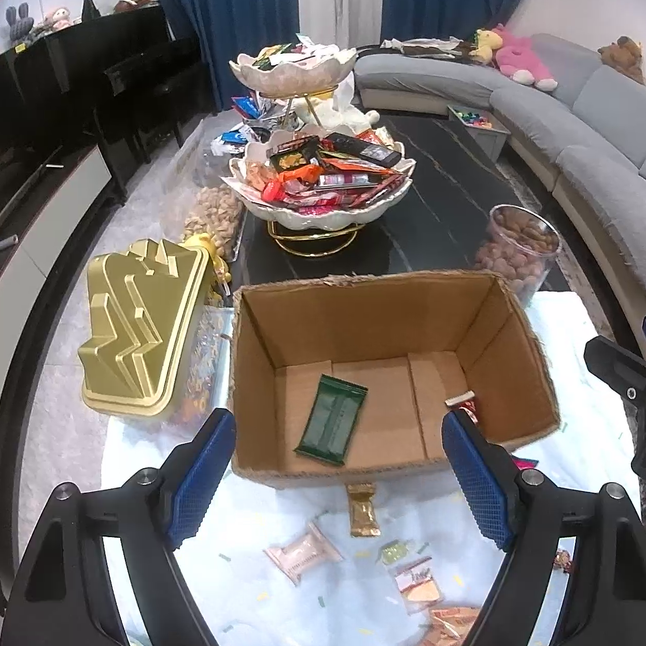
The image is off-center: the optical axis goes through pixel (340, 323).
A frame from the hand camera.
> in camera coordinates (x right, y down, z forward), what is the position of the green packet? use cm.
(-0.8, 8.9, 32.6)
